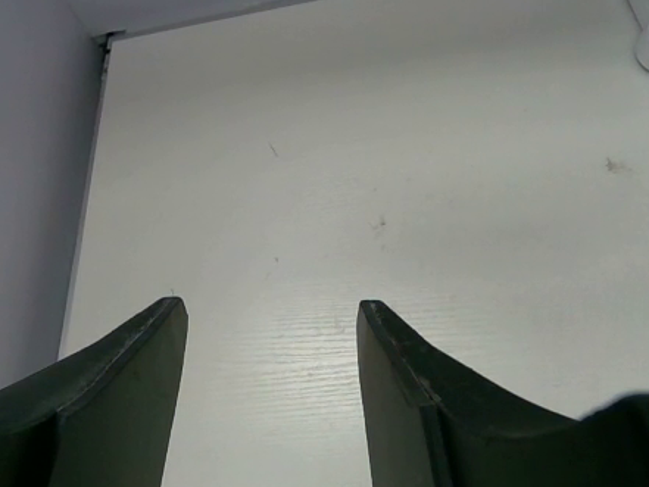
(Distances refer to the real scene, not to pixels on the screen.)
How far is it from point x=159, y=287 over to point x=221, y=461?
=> About 162 millimeters, straight-line.
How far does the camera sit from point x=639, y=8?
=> 528 millimeters or so.
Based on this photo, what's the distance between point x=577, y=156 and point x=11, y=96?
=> That's roughly 507 millimeters.
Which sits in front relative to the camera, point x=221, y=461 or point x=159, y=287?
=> Point x=221, y=461.
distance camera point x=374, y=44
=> Approximately 586 millimeters.
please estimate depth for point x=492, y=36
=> Somewhere near 563 millimeters.
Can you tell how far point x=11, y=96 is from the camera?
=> It's 517 millimeters away.
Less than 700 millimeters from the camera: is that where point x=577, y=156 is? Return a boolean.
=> true
